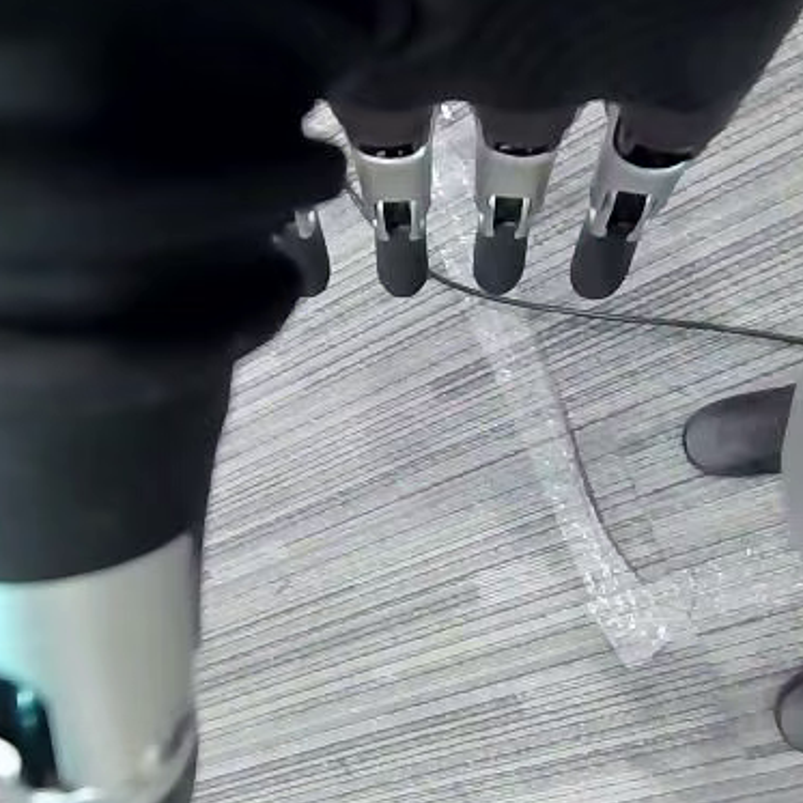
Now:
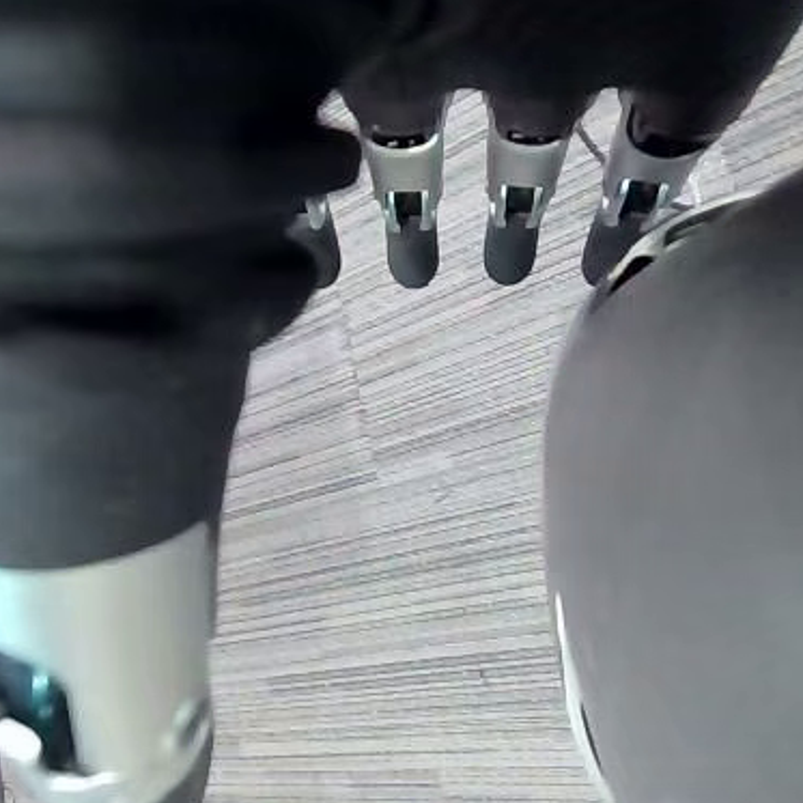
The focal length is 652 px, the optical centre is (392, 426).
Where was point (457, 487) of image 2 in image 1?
[296, 576]
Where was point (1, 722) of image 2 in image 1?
on the gripper
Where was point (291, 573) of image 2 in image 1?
hidden
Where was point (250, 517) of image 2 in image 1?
hidden
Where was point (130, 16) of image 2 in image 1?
on the gripper
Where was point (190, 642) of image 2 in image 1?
on the gripper
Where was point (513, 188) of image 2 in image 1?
on the gripper
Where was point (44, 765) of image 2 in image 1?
on the gripper
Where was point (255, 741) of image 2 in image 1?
out of view
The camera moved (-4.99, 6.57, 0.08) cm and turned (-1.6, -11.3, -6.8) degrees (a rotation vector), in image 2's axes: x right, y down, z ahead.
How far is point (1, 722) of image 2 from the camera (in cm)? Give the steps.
Match in image 1: it moves with the camera, so can't triangulate
Estimated depth ≈ 6.7 cm
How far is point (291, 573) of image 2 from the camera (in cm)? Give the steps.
Match in image 1: hidden, so can't triangulate
Estimated depth ≈ 78.0 cm
